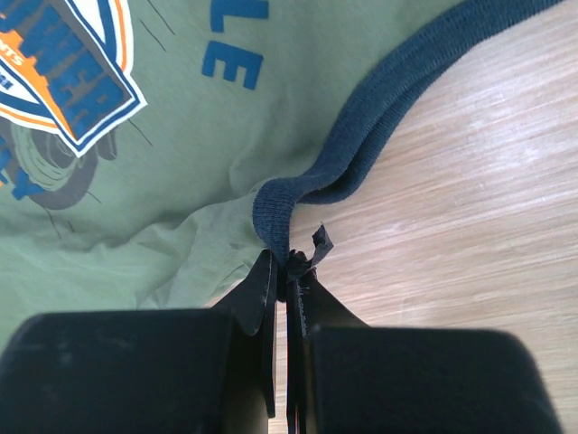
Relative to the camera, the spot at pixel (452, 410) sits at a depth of 1.1 inches.
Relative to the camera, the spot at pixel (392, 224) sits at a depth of 7.1 inches.
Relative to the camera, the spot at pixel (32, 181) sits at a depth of 8.8 inches.
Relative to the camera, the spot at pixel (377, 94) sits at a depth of 6.0 inches.
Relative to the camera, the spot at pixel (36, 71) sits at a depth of 7.5 inches.
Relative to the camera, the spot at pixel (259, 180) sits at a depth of 7.4 inches.
